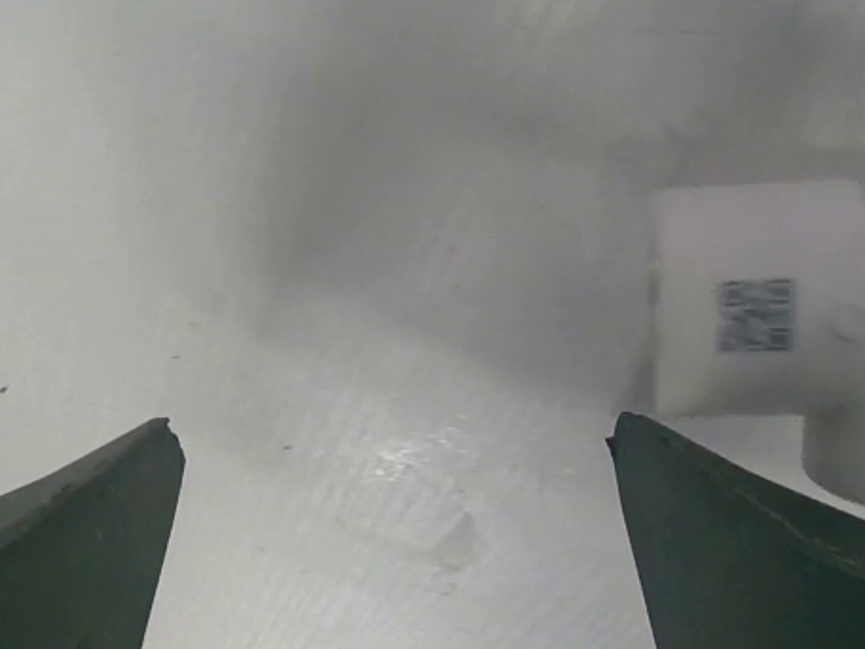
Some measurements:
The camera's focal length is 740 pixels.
left or right for the white elbow fitting -> right
